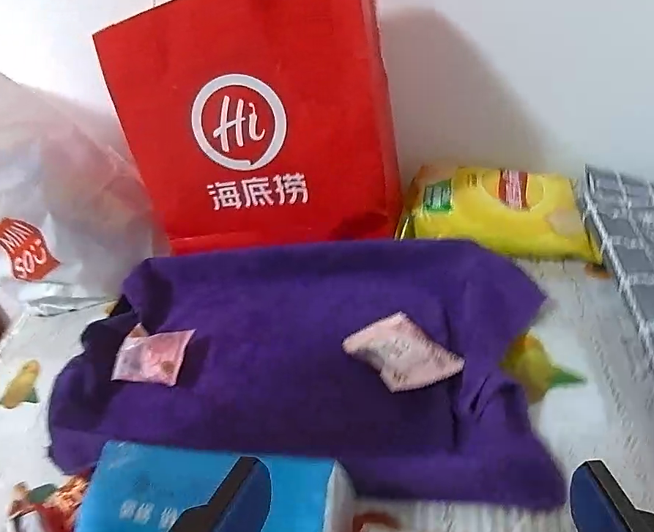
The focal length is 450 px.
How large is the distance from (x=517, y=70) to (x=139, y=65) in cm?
35.0

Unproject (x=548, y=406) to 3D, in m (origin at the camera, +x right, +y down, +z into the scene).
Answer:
(0.143, 0.090, 0.258)

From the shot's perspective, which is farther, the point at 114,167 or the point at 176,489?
the point at 114,167

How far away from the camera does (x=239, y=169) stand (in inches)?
14.80

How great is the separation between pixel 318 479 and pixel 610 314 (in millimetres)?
266

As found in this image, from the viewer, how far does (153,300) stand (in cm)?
42.0

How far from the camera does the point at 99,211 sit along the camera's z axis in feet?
1.37

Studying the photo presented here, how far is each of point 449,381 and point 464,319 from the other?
0.05 m

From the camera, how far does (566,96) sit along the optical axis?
401mm

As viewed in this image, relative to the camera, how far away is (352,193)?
0.37 meters

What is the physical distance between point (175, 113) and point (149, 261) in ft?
0.53

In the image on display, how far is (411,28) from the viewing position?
397mm

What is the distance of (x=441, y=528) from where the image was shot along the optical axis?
215 millimetres

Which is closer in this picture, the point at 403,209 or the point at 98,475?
the point at 98,475

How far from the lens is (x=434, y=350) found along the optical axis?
0.30 metres

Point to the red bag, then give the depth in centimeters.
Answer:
(258, 110), 33.8 centimeters

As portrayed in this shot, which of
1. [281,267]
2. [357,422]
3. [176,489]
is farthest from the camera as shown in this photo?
[281,267]

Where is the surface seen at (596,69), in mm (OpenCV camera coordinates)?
(261, -218, 376)
